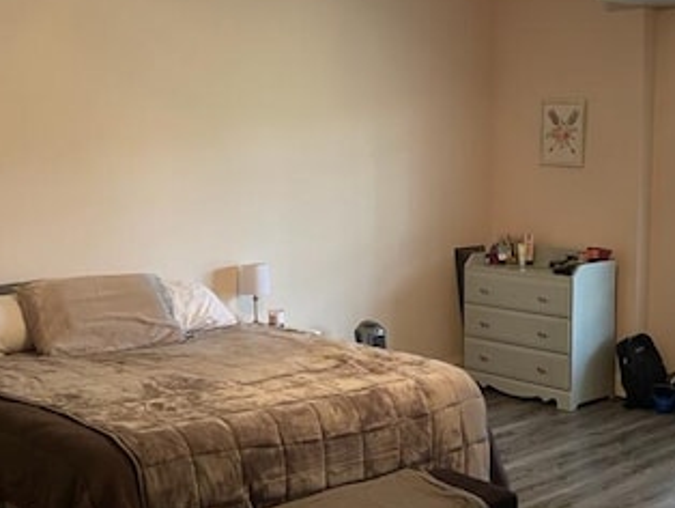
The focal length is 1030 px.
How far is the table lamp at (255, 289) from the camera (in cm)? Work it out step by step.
Endpoints: (253, 263), (253, 322)
True span: about 29.8 cm
Span in the image = 322 - 263 = 59 px
Depth = focal length * true span / span in the image = 1030 * 29.8 / 59 = 520.2 cm
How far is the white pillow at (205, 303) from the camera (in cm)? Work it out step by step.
Endpoints: (165, 282), (237, 322)
True span: about 37.8 cm
Span in the image = sqrt((237 - 165)^2 + (322 - 282)^2) = 82 px
Depth = focal length * true span / span in the image = 1030 * 37.8 / 82 = 474.8 cm
